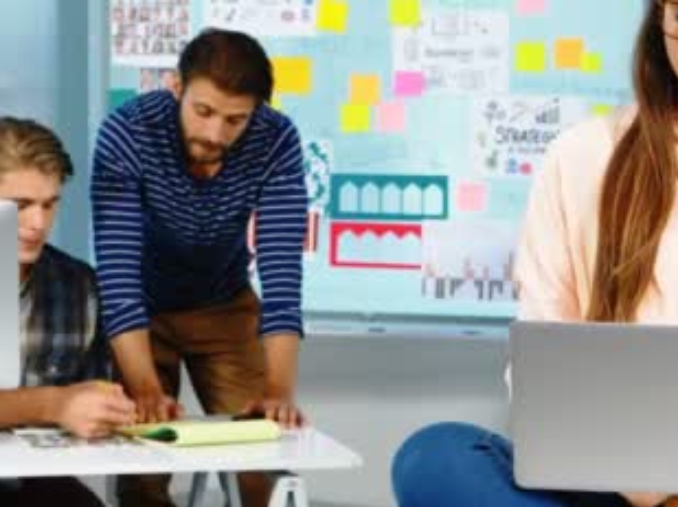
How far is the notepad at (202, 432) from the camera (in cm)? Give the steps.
Edge pixels: (122, 434), (282, 428)
Actual span ≈ 23.3 cm
Apparent span = √((282 - 122)² + (434 - 428)²) = 160 px
Focal length ≈ 1550 px
Depth = focal length × actual span / apparent span = 1550 × 23.3 / 160 = 225.7 cm
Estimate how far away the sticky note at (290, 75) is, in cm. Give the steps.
Edge pixels: (274, 75), (312, 75)
Actual span ≈ 9.6 cm
Apparent span = 312 - 274 = 38 px
Depth = focal length × actual span / apparent span = 1550 × 9.6 / 38 = 391.6 cm
